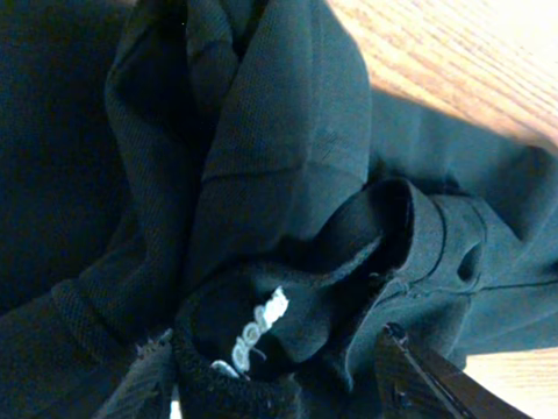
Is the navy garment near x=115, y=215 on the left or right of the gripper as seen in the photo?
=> Easy: left.
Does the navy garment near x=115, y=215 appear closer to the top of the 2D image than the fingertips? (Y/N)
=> Y.
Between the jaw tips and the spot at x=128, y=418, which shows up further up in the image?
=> In the image, the jaw tips appear further up.
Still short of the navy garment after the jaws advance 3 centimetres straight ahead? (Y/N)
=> Y
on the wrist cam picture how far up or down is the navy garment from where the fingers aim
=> Looks like 0.8 centimetres up.
